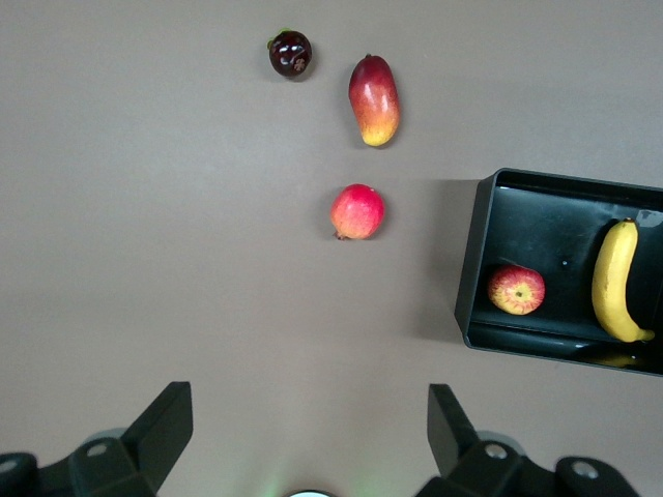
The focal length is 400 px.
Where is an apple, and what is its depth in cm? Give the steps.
Position in the image: (515, 288)
Endpoints: (488, 282), (544, 298)
Size in pixels = sqrt((544 - 488)^2 + (298 - 282)^2) = 58 px
Real size ≈ 7.8 cm
Distance from the camera = focal length * real size / size in pixels = 400 * 7.8 / 58 = 53.8 cm
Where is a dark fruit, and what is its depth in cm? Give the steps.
Position in the image: (291, 53)
Endpoints: (274, 69), (306, 37)
Size in pixels = sqrt((306 - 274)^2 + (69 - 37)^2) = 45 px
Real size ≈ 6.1 cm
Distance from the camera = focal length * real size / size in pixels = 400 * 6.1 / 45 = 54.2 cm
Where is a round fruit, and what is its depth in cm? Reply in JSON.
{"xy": [358, 212], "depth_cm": 55.5}
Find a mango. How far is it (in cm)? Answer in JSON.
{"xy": [374, 98], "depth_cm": 54.7}
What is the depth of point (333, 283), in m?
0.64
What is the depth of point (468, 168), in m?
0.61
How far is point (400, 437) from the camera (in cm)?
67.3
